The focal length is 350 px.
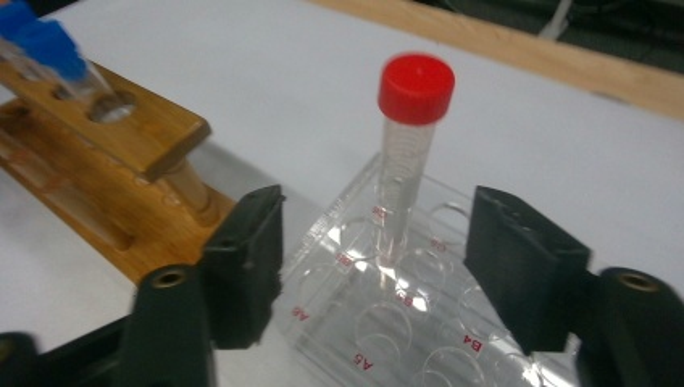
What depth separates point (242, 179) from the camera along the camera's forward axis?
24.1 centimetres

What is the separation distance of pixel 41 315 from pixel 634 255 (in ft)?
1.081

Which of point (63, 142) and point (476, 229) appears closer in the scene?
point (476, 229)

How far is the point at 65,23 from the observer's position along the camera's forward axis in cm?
38.6

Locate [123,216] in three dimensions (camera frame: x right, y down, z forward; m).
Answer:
(-0.130, 0.014, 0.208)

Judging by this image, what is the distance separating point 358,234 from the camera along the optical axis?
0.132 m

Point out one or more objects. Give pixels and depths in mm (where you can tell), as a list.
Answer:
- clear plastic rack (379,331)
- wooden rack (121,137): 147 mm

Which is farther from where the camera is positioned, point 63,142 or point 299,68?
point 299,68

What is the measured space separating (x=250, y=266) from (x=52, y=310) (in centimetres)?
19.3

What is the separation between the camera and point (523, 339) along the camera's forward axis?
0.241ft

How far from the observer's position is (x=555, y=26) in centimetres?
137.0

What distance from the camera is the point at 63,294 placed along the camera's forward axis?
197mm

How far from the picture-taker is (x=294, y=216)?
221mm

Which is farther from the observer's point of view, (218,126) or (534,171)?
(218,126)

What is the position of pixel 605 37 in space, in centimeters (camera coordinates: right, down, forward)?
(106.4, -62.5, 140.1)

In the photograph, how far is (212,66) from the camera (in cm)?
32.4

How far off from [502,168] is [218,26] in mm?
314

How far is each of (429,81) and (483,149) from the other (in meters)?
0.170
